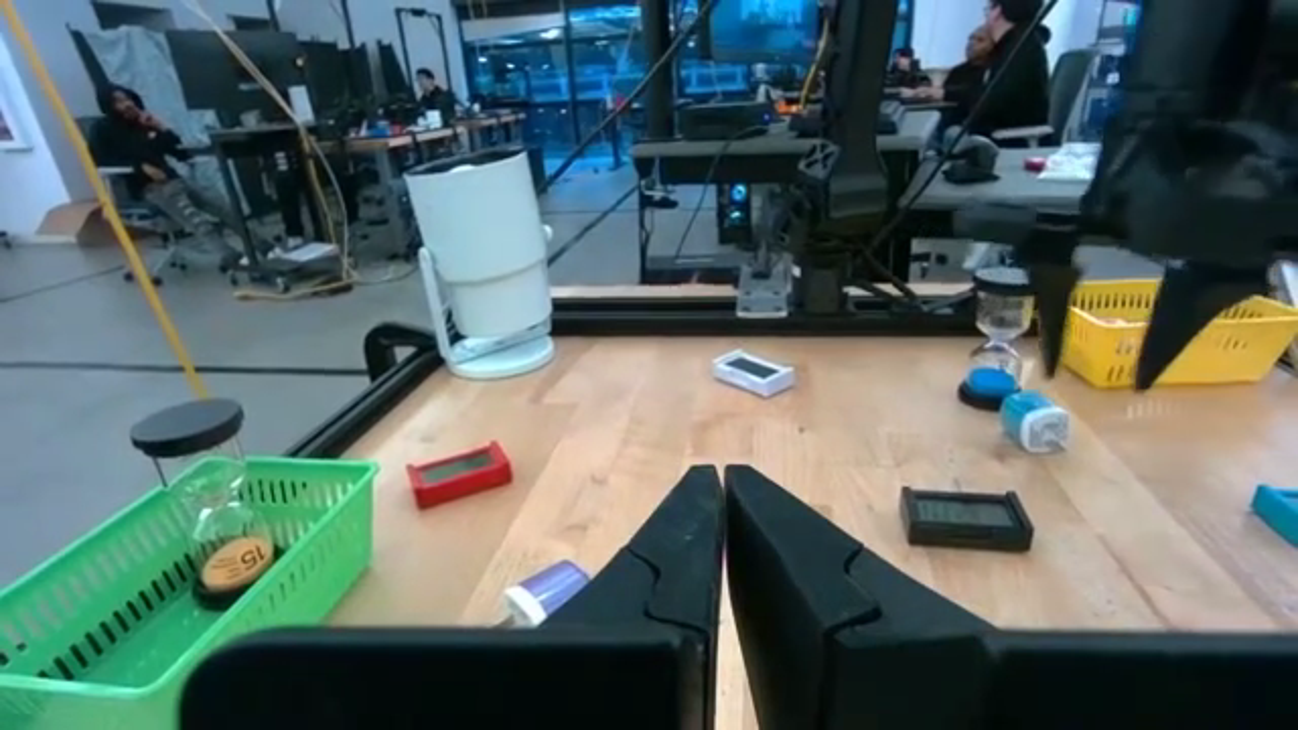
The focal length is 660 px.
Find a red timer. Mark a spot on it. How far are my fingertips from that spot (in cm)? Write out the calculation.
Where the fingertips would meet: pixel (714, 486), depth ≈ 11.0 cm
Red timer: pixel (453, 477), depth ≈ 41.9 cm
Forward = object depth − fingertip depth = 41.9 − 11.0 = 30.9 cm
Right of the fingertips ≈ -13.8 cm
Down from the fingertips ≈ 4.9 cm
Distance = √(forward² + right² + down²) = √(30.9² + (-13.8)² + 4.9²) = 34.2 cm
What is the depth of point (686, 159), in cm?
104.6
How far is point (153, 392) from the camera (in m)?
2.650
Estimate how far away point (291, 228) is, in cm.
391.5
